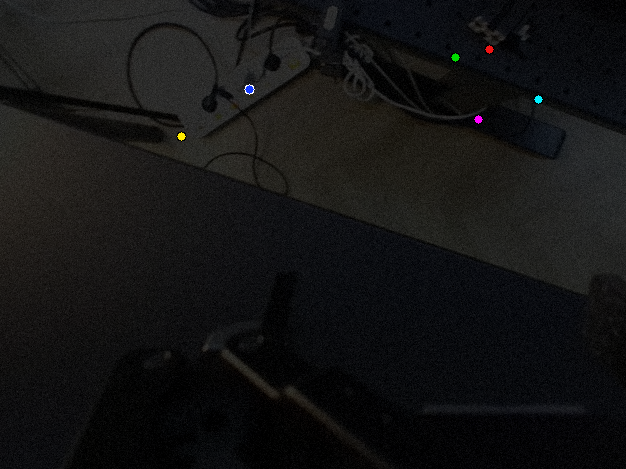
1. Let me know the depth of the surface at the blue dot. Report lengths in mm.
Close to 1204 millimeters.
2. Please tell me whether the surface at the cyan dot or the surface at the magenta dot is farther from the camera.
I think the surface at the magenta dot.
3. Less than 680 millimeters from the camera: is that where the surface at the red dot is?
Yes.
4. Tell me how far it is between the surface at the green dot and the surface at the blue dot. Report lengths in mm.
Close to 787 millimeters.
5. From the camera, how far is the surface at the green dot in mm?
Roughly 483 millimeters.
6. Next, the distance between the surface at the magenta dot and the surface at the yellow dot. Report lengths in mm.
Around 681 millimeters, point to point.
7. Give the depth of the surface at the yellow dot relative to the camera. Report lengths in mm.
Looks like 1253 millimeters.
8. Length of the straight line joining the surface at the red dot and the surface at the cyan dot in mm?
Somewhere around 75 millimeters.
